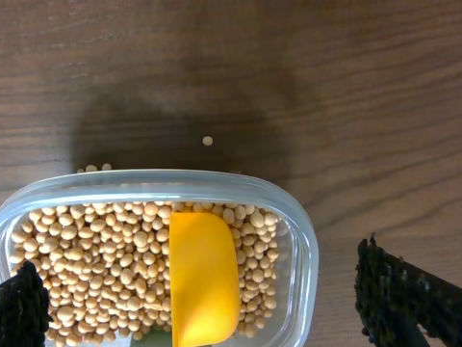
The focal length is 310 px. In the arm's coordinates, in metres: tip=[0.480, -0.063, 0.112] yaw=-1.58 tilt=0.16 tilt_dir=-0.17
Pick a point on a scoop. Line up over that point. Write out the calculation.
Scoop: at (202, 249)
Where the gripper would land: (186, 204)
Gap right in the image ≈ 0.008 m
Gap up in the image ≈ -0.015 m
Image right, in the arm's axes = (cos(yaw), sin(yaw)) = (cos(-1.58), sin(-1.58)) = (-0.009, -1.000)
Image up, in the arm's axes = (-sin(yaw), cos(yaw)) = (1.000, -0.009)
Move = gap right × image right + gap up × image up = 0.008 × (-0.009, -1.000) + (-0.015) × (1.000, -0.009) = (-0.015, -0.008) m
Target = tip + move = (0.480, -0.063) + (-0.015, -0.008) = (0.465, -0.071) m
Distance to move = √((-0.015)² + (-0.008)²) = 0.017 m
Lined up before the move (within 0.02 m)? 0.017 < 0.02, so yes
